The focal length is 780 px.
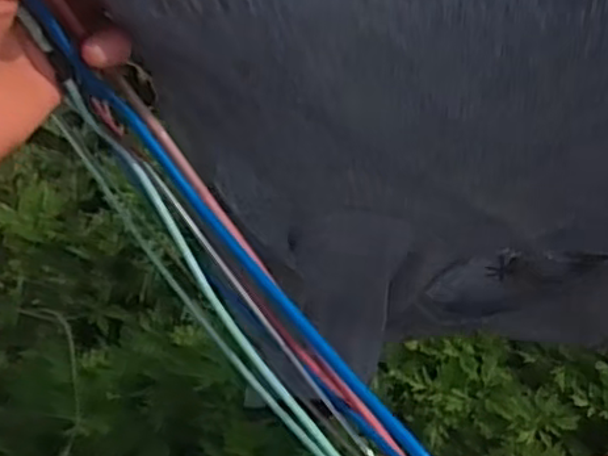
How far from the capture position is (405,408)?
3.805ft

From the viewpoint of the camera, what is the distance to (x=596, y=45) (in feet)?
1.09

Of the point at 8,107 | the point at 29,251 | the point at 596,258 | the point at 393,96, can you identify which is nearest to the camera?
the point at 8,107

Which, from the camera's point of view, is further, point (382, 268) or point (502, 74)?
point (382, 268)

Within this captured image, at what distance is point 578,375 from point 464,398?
219 millimetres

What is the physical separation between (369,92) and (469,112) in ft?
0.16

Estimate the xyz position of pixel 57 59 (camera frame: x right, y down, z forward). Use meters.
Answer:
(-0.098, -0.070, 0.363)

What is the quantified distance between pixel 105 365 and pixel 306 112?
0.72 metres

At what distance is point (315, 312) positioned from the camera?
20.62 inches

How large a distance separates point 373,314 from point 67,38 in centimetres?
24.4

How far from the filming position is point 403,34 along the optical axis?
0.34 m

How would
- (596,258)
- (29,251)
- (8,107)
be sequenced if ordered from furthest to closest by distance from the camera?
1. (29,251)
2. (596,258)
3. (8,107)

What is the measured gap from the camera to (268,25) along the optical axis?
1.133 feet

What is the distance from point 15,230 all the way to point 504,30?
93.4 cm

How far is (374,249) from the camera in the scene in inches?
18.46

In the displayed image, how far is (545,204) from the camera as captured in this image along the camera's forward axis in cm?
42.0

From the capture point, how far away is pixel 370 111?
0.38 meters

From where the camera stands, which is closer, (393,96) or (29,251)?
(393,96)

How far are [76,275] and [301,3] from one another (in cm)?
83.7

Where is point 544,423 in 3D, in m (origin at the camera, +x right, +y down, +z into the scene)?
(0.358, 0.292, 1.107)

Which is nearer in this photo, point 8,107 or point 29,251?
point 8,107

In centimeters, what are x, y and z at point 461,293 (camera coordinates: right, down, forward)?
(11.0, 4.5, 52.7)

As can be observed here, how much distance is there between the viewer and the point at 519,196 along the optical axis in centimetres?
41.9
